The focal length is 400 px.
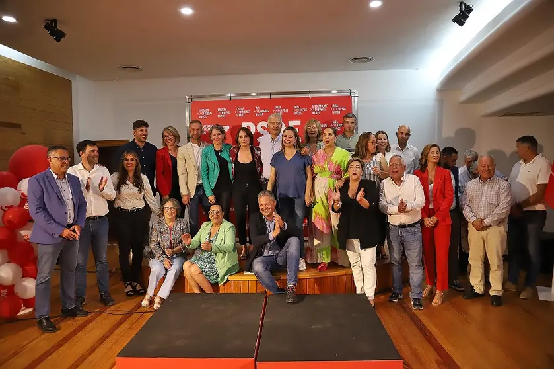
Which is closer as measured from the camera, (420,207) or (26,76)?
(420,207)

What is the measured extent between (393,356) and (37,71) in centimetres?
594

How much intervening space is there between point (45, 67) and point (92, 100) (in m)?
0.92

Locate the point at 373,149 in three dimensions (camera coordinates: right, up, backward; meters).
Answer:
(0.96, 0.35, -3.95)

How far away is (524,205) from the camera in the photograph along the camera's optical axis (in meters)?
4.09

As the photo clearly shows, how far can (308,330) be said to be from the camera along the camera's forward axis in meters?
2.19

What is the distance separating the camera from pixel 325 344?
202 cm

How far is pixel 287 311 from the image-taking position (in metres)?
2.49

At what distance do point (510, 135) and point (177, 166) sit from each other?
16.6 feet

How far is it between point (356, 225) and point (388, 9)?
207cm

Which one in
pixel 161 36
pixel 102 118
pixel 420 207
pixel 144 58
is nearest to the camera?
pixel 420 207

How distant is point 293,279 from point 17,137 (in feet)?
13.8

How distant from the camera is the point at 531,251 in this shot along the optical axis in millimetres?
4082

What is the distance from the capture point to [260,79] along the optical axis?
6.44 metres

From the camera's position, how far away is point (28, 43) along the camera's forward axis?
4523mm

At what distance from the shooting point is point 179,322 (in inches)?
92.3

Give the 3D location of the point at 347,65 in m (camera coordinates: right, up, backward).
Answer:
(1.06, 1.78, -5.94)

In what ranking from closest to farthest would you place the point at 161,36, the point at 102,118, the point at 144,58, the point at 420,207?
the point at 420,207
the point at 161,36
the point at 144,58
the point at 102,118

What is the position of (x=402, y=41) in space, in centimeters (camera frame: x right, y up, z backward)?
(151, 173, -478)

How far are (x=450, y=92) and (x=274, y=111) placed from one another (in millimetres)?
2946

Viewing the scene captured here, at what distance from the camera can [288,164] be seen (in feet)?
12.9
